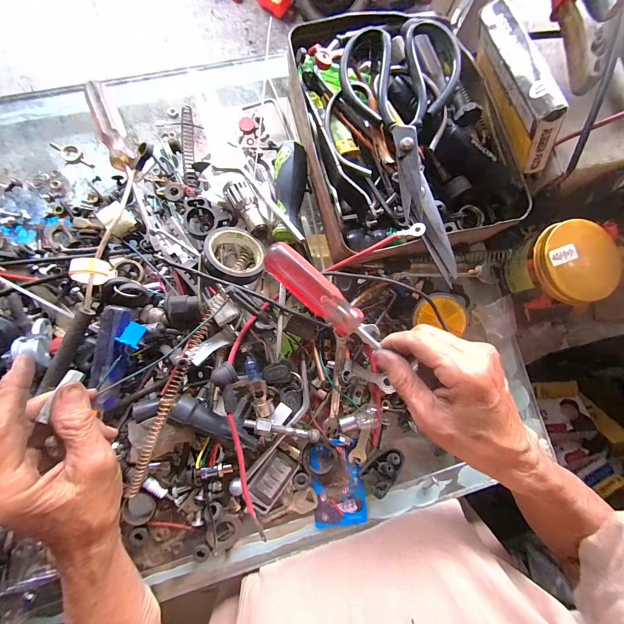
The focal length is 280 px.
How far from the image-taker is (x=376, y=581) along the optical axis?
0.224 meters

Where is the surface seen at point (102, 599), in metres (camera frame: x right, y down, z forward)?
(-0.164, 0.226, 0.221)

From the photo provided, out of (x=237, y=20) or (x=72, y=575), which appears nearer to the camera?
(x=72, y=575)

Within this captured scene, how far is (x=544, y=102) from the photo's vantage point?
0.220m

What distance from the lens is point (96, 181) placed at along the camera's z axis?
0.991 feet

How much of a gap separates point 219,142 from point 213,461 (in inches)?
13.36

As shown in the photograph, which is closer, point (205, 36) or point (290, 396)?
point (290, 396)

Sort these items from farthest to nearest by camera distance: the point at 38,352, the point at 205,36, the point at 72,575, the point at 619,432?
the point at 205,36, the point at 619,432, the point at 38,352, the point at 72,575

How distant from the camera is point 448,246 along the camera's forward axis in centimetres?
25.2

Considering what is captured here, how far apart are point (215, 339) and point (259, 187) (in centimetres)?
16.5

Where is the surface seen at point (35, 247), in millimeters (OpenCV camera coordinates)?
(-282, -66, 287)

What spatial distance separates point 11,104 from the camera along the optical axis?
31.2 cm

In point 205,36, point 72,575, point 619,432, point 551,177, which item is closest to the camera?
point 72,575

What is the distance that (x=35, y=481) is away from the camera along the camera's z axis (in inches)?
6.95

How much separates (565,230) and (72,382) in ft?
1.486

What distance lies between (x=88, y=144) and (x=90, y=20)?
1887mm

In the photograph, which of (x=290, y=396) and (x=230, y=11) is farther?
(x=230, y=11)

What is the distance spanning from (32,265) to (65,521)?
24.1 cm

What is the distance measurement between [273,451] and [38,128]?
426 mm

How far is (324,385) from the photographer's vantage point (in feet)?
0.965

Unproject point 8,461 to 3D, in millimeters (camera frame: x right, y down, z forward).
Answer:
(-180, 89, 167)

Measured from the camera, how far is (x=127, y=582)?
0.792 ft

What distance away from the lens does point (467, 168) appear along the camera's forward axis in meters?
0.282
